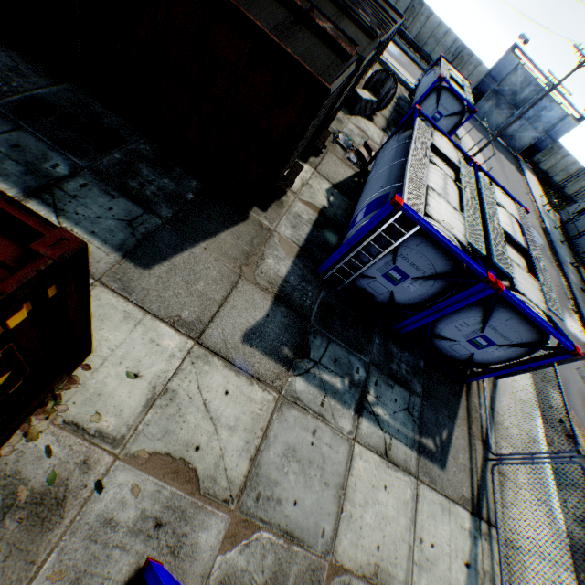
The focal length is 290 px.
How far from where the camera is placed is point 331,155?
11.9 m

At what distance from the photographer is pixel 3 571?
3320mm

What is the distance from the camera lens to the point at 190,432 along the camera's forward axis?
4875mm

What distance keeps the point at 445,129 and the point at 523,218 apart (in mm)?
10095

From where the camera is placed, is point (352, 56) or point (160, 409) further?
point (352, 56)

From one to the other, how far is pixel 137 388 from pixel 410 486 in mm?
6118

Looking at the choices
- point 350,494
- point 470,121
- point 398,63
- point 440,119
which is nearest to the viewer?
point 350,494

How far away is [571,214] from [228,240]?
36.5 m

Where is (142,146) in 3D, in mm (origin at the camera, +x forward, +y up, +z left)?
(7195, 3586, 3699)

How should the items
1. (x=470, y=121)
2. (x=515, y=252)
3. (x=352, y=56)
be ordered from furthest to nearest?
(x=470, y=121), (x=515, y=252), (x=352, y=56)

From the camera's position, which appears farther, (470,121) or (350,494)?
(470,121)

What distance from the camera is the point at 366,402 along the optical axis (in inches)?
275

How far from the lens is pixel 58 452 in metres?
3.99

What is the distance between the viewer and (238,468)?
4984mm

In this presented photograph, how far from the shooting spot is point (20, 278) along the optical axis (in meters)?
2.13

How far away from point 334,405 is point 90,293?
17.1 feet

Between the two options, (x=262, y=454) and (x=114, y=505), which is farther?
(x=262, y=454)

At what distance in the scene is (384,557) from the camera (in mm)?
5516

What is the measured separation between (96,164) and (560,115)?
46.4 meters

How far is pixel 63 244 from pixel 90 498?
3620mm

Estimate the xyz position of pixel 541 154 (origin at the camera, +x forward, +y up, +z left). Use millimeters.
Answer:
(35812, 16843, -30497)

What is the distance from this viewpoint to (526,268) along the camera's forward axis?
28.5ft

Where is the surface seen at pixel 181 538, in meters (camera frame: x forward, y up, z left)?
(4.21, -3.54, 1.60)
